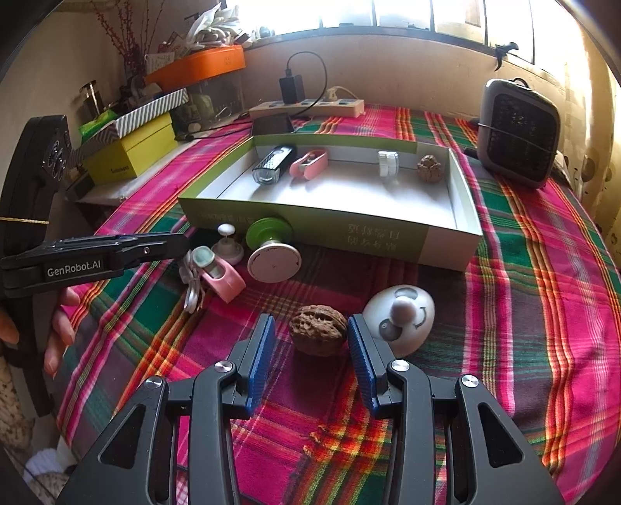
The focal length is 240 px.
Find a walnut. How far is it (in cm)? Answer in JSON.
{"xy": [318, 330], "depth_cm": 11.0}
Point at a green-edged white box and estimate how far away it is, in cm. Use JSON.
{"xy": [341, 214], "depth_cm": 14.4}
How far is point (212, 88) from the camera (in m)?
0.457
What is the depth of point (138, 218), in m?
0.253
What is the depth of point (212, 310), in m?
0.150
